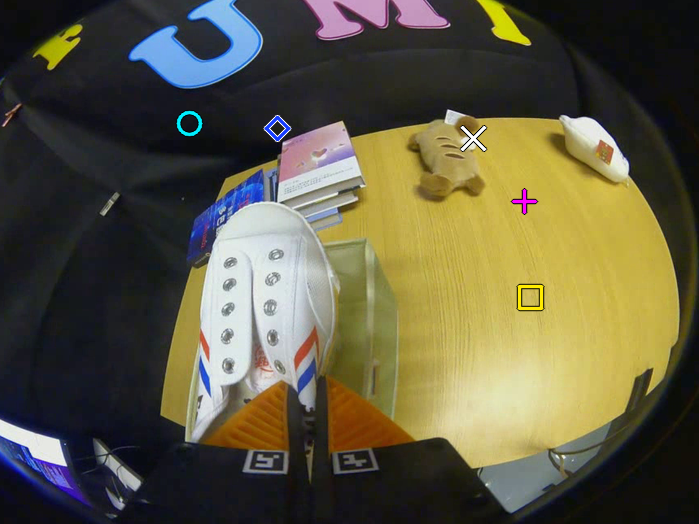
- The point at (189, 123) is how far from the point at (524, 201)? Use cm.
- ~88.9cm
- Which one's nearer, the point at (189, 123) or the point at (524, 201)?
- the point at (524, 201)
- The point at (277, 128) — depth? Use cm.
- ~67.3cm
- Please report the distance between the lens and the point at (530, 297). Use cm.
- ~31.9cm
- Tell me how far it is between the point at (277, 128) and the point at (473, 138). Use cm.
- ~53.0cm
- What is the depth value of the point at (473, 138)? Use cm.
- ~48.2cm
